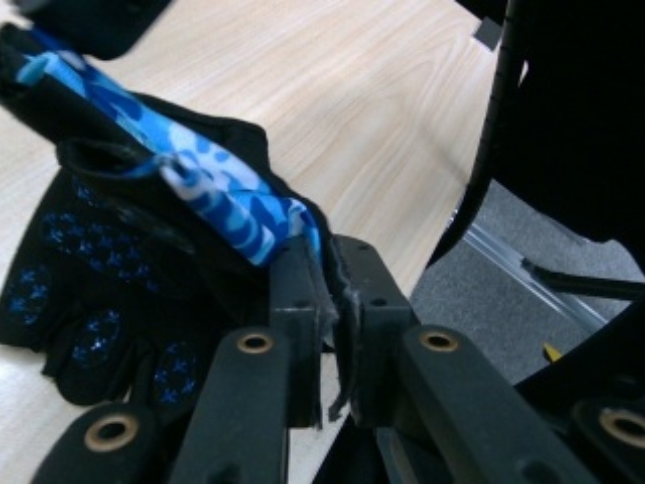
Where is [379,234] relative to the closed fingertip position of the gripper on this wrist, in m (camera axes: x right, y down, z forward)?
(0.027, -0.011, 0.099)

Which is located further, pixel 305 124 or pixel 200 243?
pixel 305 124

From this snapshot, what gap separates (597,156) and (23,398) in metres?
1.475

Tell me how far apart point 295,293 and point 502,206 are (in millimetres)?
1669

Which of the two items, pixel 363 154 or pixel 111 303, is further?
pixel 363 154

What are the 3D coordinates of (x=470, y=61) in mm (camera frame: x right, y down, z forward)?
(115, -141, 351)

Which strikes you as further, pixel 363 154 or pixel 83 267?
pixel 363 154

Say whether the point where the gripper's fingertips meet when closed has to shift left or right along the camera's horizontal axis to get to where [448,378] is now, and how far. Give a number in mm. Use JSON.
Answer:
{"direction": "right", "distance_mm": 18}

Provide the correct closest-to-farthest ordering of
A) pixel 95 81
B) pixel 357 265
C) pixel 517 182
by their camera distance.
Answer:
pixel 95 81
pixel 357 265
pixel 517 182

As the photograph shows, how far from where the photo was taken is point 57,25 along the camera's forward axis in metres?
0.076

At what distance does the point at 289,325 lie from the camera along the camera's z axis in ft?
0.251

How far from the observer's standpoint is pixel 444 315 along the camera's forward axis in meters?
1.227

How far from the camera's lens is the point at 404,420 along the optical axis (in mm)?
74

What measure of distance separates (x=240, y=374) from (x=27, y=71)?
0.191 feet

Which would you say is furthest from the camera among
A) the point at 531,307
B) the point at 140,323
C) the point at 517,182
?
the point at 517,182

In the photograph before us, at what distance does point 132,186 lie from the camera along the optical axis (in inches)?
2.66

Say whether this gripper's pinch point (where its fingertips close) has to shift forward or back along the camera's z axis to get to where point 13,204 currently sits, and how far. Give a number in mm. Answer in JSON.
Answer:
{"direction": "forward", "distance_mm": 29}

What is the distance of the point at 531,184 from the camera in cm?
149.9

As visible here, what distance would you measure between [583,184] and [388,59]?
1.314 meters

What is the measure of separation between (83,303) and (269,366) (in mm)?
94

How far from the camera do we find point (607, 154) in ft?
4.141

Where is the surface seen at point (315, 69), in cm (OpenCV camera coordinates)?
(-0.5, -10.2, 25.9)

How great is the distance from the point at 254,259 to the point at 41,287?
0.266 ft

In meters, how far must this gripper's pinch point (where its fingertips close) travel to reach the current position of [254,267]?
0.027

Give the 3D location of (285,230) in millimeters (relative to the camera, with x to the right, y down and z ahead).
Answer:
(-9, -2, 99)

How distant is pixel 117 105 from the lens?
73mm

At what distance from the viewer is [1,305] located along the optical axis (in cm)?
11.9
